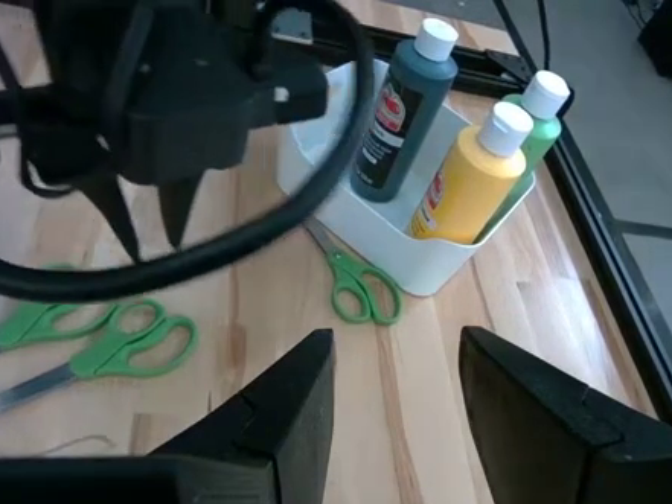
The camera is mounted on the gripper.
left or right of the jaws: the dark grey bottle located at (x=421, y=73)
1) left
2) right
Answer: 2)
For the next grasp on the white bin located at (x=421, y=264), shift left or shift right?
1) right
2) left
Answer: 1)
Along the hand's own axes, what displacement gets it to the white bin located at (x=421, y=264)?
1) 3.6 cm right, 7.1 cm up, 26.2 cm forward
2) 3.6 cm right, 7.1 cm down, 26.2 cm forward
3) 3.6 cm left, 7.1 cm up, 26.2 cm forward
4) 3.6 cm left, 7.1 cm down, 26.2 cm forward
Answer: 2)
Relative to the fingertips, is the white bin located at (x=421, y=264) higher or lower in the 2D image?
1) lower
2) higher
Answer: 2)
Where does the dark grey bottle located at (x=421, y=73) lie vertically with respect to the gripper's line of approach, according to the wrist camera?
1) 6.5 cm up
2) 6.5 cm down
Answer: 1)
